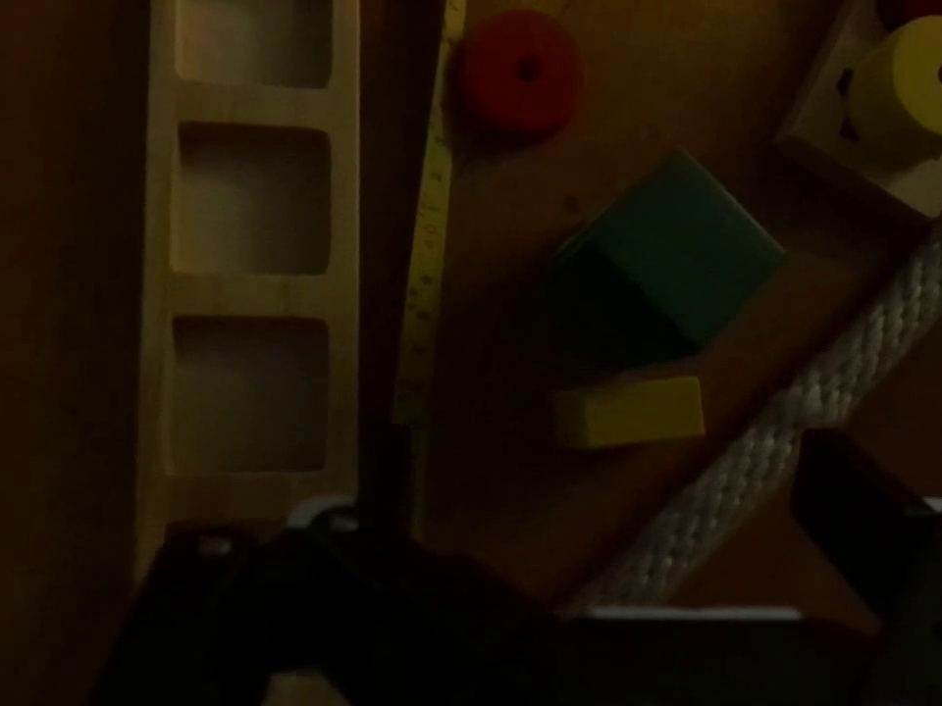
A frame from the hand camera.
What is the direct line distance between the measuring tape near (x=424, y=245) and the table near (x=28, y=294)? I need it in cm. about 10.4cm
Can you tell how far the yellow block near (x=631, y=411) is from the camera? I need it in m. about 0.183m
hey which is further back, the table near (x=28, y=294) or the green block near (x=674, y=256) the table
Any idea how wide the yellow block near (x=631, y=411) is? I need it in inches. about 0.6in
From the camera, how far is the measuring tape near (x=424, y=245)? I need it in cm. about 20.2cm
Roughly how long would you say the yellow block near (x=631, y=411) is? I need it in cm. about 3.9cm
